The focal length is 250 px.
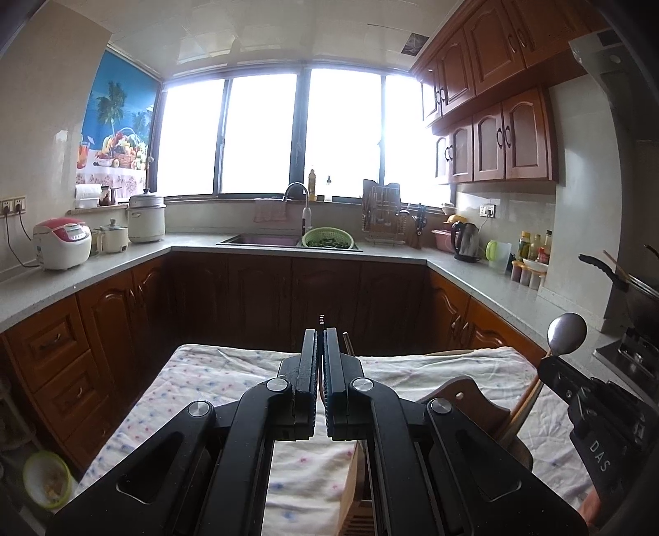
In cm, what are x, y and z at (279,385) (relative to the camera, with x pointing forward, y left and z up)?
(7.4, 1.2, -3.6)

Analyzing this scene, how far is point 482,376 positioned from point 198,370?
0.549m

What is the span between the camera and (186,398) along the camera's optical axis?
329 millimetres

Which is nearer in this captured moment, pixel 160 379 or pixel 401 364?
pixel 160 379

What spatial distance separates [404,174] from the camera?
1.880 metres

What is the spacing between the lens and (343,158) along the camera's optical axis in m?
1.866

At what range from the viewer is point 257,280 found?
1.317 metres

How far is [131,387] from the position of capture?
2.885ft

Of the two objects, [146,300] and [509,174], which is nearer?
[509,174]

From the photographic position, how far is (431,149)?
1.676 metres

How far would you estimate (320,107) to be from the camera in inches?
69.66

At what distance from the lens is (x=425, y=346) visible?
1180 mm

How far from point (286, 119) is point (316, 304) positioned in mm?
1492

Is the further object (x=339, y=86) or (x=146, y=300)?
(x=339, y=86)

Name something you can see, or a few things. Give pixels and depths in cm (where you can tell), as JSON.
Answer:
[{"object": "kettle", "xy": [467, 243], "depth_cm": 128.7}, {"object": "green bowl", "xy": [45, 478]}, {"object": "wok handle", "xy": [606, 268]}, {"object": "sink", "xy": [263, 240]}]

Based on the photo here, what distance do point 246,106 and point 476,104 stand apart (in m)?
1.739

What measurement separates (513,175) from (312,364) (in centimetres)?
123.6

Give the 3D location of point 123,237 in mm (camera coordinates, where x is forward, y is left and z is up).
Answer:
(1060, 1032, 175)
